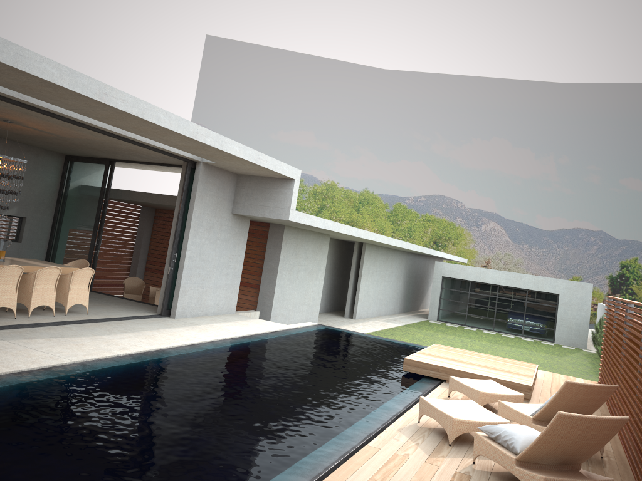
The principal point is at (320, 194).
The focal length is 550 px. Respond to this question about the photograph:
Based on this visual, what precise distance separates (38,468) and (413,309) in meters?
27.0

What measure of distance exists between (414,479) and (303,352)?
5172 mm

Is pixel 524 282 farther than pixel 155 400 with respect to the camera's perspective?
Yes

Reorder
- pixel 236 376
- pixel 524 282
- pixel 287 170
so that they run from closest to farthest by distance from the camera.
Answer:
pixel 236 376 < pixel 287 170 < pixel 524 282

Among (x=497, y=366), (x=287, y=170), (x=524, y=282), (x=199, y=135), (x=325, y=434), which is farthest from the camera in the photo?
(x=524, y=282)

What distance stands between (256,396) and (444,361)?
13.4 ft

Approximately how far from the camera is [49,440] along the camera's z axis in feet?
14.5

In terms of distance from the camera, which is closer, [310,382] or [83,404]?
[83,404]

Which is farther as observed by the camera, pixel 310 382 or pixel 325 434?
pixel 310 382

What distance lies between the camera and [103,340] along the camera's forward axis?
8306mm

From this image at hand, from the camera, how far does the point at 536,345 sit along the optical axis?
22.2 meters

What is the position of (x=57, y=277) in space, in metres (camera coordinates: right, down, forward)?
(-4.51, 1.42, 9.49)

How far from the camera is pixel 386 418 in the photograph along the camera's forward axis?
6415 mm

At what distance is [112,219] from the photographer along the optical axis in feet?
54.2

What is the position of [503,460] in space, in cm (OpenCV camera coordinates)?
(161, 235, 489)

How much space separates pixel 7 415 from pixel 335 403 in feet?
11.6

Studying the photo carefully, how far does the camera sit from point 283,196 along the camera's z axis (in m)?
12.3

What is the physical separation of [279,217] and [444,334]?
11395mm

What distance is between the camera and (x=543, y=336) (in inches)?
955

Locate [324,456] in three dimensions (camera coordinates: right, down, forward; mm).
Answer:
(31, 2348, 4956)

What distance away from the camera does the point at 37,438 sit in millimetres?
4442

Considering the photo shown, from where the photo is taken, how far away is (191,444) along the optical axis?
477 cm

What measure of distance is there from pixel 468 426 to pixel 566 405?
1.19m
